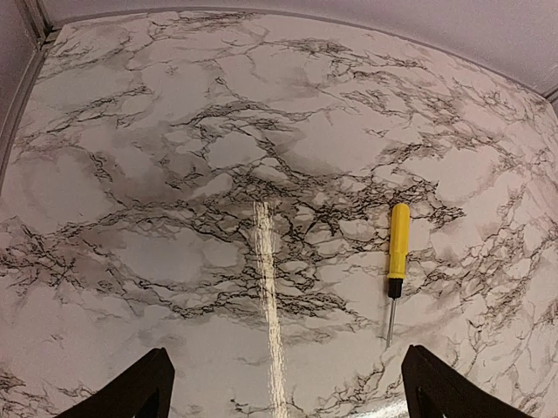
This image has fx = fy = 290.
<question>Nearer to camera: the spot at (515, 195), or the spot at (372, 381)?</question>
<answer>The spot at (372, 381).</answer>
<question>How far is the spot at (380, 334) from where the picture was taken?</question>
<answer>26.1 centimeters.</answer>
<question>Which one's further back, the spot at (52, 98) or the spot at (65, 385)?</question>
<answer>The spot at (52, 98).</answer>
